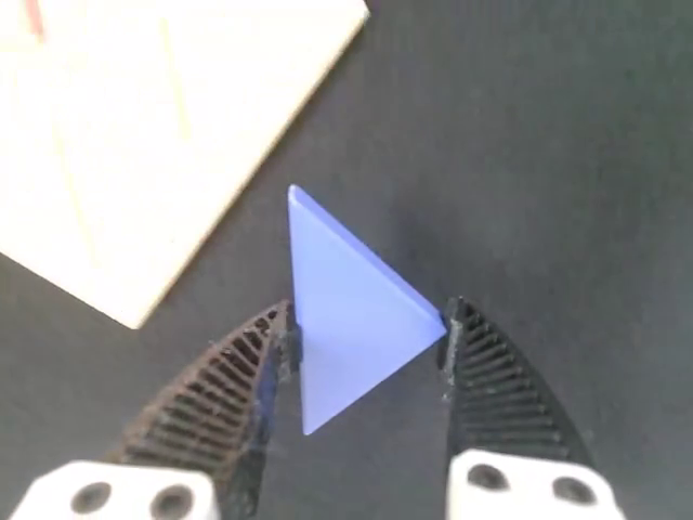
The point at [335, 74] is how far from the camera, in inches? ~5.7 inches
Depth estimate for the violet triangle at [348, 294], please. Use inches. ~4.8 inches
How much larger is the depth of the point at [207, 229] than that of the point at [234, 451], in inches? ~2.8 inches
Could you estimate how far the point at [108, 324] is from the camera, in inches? ~6.6 inches
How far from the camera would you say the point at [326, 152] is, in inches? ~6.0 inches
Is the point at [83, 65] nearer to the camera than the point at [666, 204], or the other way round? The point at [83, 65]
